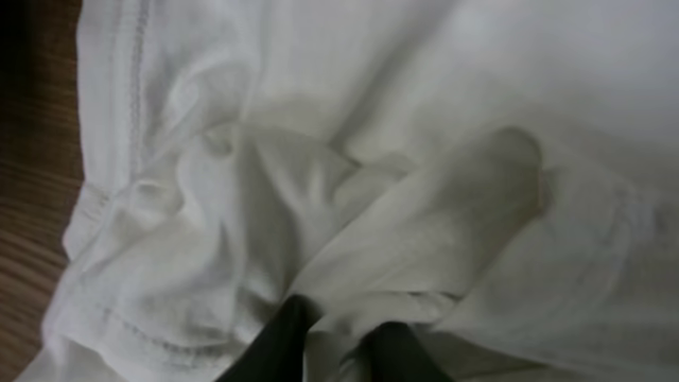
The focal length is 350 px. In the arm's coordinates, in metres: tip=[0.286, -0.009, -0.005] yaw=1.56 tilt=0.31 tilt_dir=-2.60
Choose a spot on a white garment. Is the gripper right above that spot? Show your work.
White garment: at (305, 170)
Going straight down, the gripper lands at: (336, 313)
Error right in the image: about -0.007 m
Error up in the image: about 0.040 m
Image right, in the arm's axes = (cos(yaw), sin(yaw)) = (cos(1.56), sin(1.56)) = (0.011, 1.000)
Image up, in the arm's axes = (-sin(yaw), cos(yaw)) = (-1.000, 0.011)
Move = error right * image right + error up * image up = -0.007 * (0.011, 1.000) + 0.040 * (-1.000, 0.011) = (-0.040, -0.007) m
Target = tip + move = (0.286, -0.009) + (-0.040, -0.007) = (0.246, -0.016) m
Distance to move = sqrt((-0.040)^2 + (-0.007)^2) = 0.041 m
Lined up (within 0.02 m)? 0.041 >= 0.02, so no
